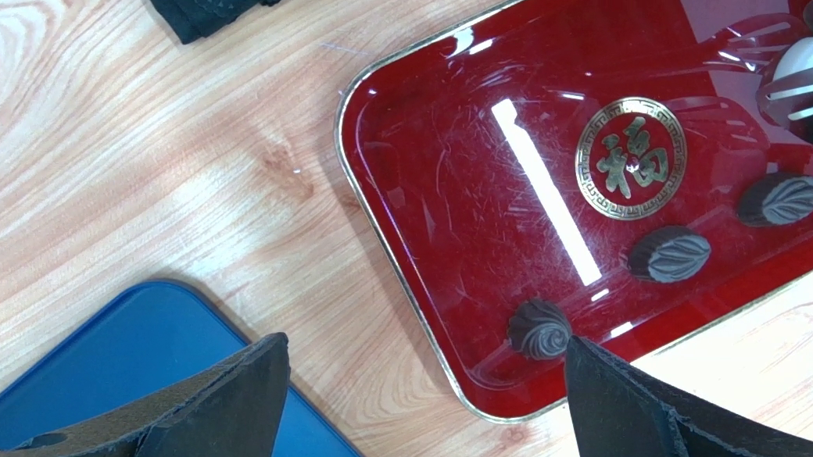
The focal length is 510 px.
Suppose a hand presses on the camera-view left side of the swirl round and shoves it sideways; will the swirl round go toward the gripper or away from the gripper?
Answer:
away from the gripper
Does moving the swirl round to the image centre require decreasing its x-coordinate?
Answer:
yes
